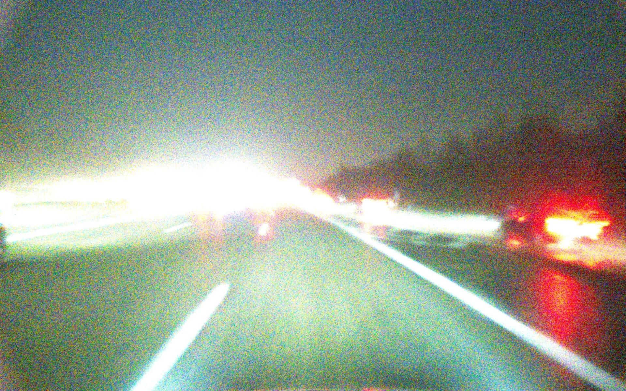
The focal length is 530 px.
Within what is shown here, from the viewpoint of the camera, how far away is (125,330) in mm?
5932

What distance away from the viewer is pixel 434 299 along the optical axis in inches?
305

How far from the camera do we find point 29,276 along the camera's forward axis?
955 cm

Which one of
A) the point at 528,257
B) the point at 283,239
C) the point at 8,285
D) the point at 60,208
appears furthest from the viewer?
the point at 60,208

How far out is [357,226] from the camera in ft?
82.5

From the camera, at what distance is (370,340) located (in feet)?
18.3

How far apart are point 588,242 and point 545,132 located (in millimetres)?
33597

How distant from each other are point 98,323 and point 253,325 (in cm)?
184

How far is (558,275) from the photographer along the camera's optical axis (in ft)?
34.1

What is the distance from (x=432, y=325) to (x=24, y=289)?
6361mm

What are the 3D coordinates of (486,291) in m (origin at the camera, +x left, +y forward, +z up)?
(-2.62, 8.19, -1.47)

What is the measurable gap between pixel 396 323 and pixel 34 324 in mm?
4282

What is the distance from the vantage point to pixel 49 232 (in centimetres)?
1908

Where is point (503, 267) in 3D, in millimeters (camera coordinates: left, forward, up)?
(-4101, 11625, -1573)

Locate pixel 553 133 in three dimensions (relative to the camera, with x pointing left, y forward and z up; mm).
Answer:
(-21681, 48475, 5146)

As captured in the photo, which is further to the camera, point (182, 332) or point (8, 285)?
point (8, 285)

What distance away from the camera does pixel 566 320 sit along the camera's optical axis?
6.56 m

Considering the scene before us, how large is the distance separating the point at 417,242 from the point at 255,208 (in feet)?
118

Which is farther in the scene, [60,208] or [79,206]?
[79,206]

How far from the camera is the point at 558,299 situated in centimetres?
788

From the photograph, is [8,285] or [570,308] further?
[8,285]

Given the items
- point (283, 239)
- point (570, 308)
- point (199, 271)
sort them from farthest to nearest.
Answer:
point (283, 239), point (199, 271), point (570, 308)

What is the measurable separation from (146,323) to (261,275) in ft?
12.0
